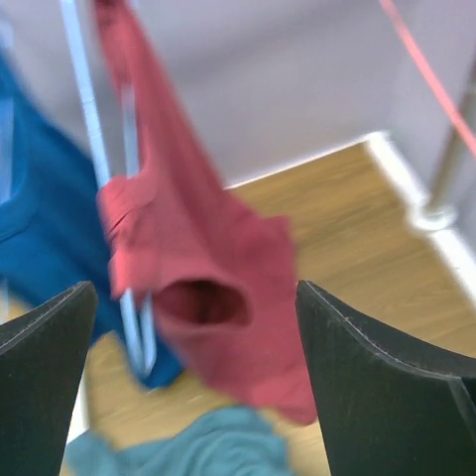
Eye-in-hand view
Q: Approach-axis distance from fingertips to the cloth seen at (205, 297), please. (in inches) Format: JSON
A: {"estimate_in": 4.8}
Q: Please report the left/right offset of the cloth seen at (205, 297) from the gripper. (in inches) Format: JSON Count left as positive.
A: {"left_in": -0.1}
